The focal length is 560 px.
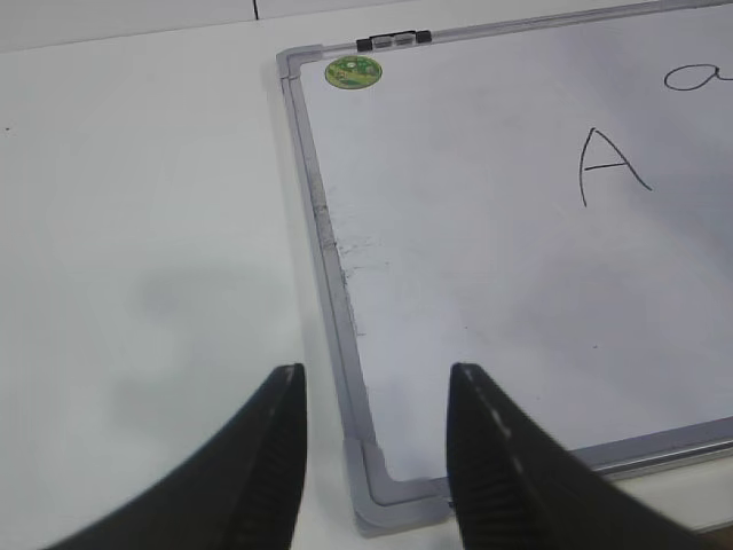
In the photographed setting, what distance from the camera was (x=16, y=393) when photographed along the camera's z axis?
0.350 meters

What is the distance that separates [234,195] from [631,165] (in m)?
0.317

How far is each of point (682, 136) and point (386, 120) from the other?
0.245 metres

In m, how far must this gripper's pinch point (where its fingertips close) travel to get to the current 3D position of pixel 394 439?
0.203

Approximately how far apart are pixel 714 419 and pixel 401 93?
35.8cm

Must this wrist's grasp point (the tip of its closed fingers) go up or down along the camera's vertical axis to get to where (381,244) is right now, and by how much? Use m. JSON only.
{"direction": "up", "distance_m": 0.044}

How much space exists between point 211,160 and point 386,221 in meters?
0.172

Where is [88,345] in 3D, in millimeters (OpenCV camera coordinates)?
(-181, 58, 371)

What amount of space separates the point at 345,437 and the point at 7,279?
278 mm

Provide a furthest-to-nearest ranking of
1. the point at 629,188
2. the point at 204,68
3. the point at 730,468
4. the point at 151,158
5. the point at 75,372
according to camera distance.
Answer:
1. the point at 204,68
2. the point at 151,158
3. the point at 629,188
4. the point at 75,372
5. the point at 730,468

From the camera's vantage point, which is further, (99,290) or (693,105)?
(693,105)

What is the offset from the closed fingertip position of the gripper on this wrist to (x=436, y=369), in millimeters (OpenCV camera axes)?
(39, 33, 218)

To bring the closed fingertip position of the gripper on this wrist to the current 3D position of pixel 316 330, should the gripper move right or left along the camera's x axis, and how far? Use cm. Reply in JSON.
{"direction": "left", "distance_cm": 3.6}

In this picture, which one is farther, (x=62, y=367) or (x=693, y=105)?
(x=693, y=105)

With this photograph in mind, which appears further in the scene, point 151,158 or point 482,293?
point 151,158

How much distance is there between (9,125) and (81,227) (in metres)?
0.174

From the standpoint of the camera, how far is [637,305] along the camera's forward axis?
1.190 ft

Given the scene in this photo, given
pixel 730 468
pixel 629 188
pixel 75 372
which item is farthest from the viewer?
pixel 629 188

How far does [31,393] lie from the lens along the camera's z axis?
1.148ft

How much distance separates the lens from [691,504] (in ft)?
0.967

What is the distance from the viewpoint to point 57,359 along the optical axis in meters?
0.365

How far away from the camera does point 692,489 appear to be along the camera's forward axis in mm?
299

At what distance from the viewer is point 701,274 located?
377 millimetres

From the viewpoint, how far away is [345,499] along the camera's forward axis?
30.0cm

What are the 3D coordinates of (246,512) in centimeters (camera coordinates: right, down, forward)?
(-1.5, 3.1, 7.0)

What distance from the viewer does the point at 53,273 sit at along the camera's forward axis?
411 millimetres

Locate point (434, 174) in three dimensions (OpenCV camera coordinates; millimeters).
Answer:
(54, -65, 451)
